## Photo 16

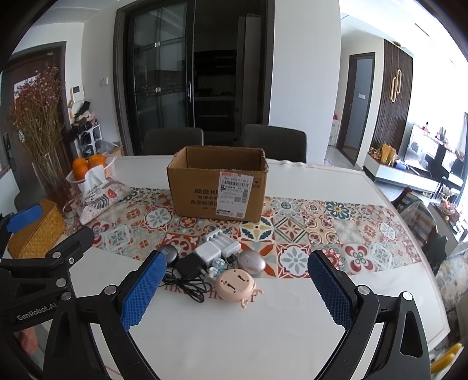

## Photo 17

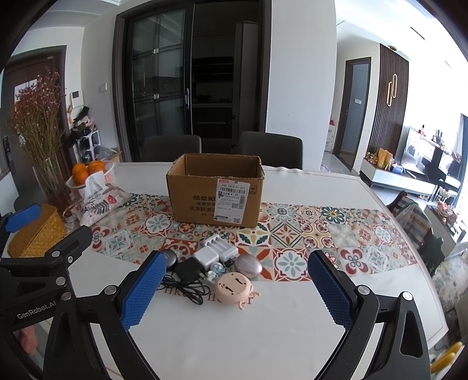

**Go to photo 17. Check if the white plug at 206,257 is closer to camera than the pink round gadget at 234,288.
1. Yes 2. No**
2

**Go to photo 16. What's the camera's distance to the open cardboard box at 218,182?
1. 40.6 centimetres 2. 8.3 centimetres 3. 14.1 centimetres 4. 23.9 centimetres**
1

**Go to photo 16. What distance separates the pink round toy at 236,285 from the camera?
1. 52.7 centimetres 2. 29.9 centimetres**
2

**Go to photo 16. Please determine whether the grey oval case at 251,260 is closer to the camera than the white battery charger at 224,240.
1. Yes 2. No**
1

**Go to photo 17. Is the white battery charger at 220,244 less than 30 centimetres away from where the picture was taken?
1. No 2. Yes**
1

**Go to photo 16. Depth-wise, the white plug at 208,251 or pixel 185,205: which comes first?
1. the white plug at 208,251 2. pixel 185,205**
1

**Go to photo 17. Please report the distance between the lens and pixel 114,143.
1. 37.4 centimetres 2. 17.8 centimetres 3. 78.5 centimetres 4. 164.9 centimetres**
4

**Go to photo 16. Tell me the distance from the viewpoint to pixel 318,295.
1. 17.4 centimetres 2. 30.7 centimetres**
2

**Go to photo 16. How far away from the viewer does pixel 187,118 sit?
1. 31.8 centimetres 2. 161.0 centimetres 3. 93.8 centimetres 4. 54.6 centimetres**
2

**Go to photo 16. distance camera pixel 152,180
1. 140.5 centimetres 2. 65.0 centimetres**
2

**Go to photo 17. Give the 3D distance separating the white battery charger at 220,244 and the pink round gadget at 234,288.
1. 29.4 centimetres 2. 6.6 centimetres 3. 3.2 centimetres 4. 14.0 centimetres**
4

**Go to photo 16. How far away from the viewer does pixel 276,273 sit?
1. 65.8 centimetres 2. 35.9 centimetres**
2

